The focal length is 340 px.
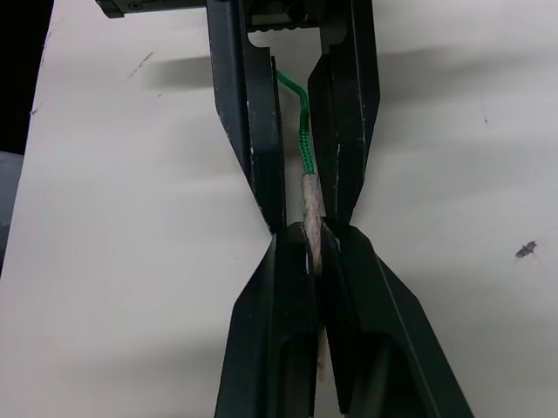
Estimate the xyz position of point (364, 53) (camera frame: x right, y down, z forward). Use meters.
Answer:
(0.022, -0.039, 0.087)

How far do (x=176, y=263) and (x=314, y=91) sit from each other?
0.066 meters

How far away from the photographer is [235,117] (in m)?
0.084

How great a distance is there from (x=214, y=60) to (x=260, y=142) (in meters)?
0.023

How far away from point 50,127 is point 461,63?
0.148 meters

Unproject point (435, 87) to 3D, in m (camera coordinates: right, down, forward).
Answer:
(0.052, -0.039, 0.112)

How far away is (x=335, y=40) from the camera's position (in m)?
0.092

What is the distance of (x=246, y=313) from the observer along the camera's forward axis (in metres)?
0.064

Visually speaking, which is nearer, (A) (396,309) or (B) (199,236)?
(A) (396,309)

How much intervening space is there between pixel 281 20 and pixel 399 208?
68mm

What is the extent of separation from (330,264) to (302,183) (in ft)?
0.108

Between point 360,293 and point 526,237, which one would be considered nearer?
point 360,293

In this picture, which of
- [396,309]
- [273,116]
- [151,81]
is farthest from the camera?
[151,81]

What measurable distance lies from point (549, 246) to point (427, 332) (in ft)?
0.207

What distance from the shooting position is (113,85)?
0.127 metres

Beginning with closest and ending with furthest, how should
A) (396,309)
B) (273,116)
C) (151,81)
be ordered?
(396,309) < (273,116) < (151,81)

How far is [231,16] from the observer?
8.3 centimetres

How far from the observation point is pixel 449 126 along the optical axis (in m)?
0.107

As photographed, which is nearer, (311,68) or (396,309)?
(396,309)

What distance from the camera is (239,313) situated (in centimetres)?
6.4

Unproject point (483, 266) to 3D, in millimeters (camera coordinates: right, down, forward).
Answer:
(61, 18, 100)

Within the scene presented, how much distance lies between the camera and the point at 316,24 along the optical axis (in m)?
0.106

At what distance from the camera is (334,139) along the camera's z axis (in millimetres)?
90
